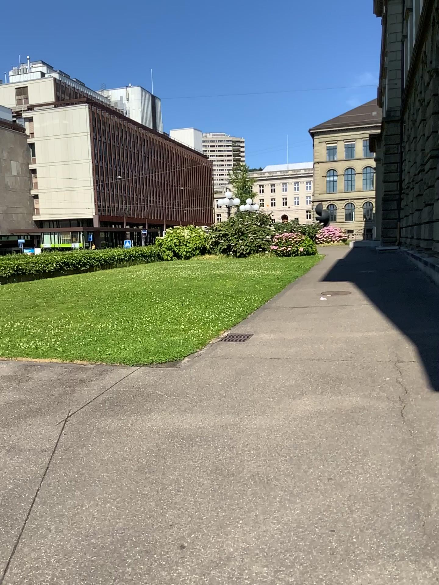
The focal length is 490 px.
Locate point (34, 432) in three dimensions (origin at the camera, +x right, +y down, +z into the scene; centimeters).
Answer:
(-138, 109, 363)

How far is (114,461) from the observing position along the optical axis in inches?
125

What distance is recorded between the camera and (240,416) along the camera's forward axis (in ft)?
12.9

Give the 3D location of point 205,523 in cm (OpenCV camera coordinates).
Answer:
(-6, 119, 244)

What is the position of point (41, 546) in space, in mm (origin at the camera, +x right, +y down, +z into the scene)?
(-851, 1249, 2332)

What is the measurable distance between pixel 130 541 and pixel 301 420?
1803 mm

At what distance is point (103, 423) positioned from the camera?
152 inches

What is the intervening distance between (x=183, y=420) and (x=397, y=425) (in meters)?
1.63

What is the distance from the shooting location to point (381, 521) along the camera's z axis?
2396 millimetres

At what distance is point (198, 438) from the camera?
11.4 feet

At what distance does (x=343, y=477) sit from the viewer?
2850 mm

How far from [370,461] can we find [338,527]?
75 centimetres

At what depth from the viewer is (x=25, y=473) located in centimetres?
310

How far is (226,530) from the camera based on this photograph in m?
2.37

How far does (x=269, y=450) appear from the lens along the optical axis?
3.26 metres
